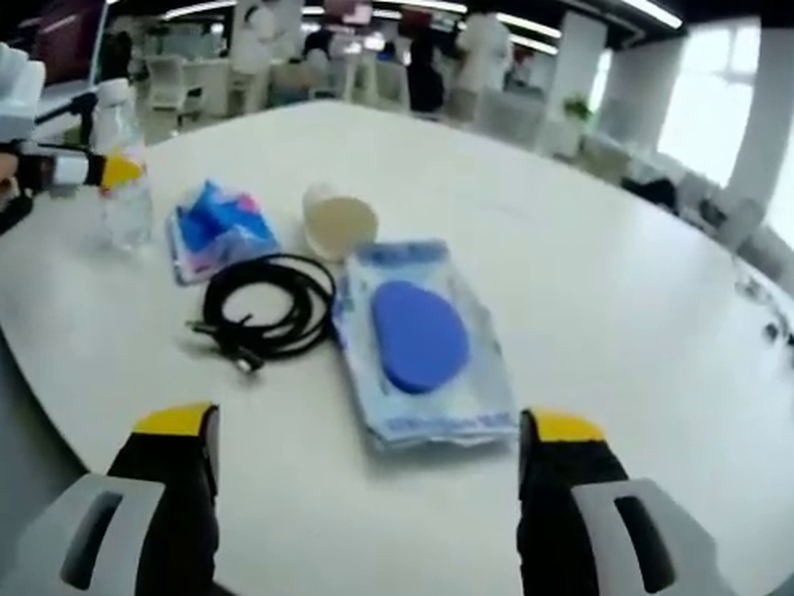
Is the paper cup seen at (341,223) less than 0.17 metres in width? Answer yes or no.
yes
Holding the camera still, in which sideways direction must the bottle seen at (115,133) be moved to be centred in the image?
right
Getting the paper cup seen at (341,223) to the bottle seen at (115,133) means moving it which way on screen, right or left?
left
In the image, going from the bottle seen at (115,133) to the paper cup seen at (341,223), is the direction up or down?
down
